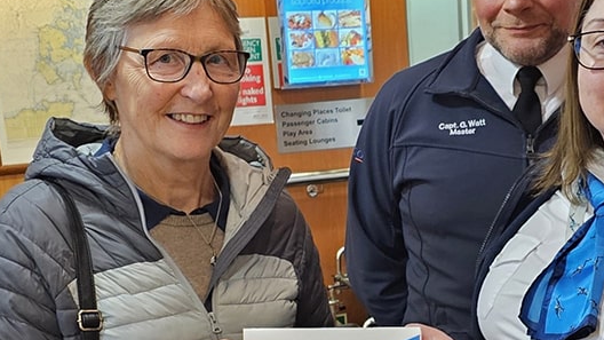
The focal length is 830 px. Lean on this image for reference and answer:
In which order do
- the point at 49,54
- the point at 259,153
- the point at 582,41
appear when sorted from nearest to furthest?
the point at 582,41 → the point at 259,153 → the point at 49,54

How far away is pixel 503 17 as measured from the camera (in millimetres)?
1877

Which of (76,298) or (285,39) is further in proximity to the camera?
(285,39)

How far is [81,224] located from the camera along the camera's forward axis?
4.72 ft

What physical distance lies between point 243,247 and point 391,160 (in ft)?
2.26

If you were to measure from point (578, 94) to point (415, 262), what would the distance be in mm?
701

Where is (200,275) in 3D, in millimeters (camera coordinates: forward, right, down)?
(1518, -176, 188)

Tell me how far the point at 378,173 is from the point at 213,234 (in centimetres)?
69

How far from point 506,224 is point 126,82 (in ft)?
2.44

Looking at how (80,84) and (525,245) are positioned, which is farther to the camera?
(80,84)

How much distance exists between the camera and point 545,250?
57.6 inches

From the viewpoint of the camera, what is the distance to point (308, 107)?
4.38 metres

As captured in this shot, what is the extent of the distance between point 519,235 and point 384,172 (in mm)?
644

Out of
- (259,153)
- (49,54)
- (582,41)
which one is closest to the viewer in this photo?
(582,41)

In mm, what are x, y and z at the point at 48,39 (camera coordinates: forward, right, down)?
(4104, -1162, -606)

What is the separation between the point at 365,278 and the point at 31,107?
2.43 m

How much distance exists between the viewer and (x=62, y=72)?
4.15 meters

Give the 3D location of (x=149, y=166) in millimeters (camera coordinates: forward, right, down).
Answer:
(1541, -268, -6)

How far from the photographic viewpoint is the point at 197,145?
1.50 m

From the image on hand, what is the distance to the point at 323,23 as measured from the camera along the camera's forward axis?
4.25m

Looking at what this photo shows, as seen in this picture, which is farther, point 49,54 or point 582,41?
point 49,54

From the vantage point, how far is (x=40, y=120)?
164 inches

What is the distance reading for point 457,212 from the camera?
1883mm
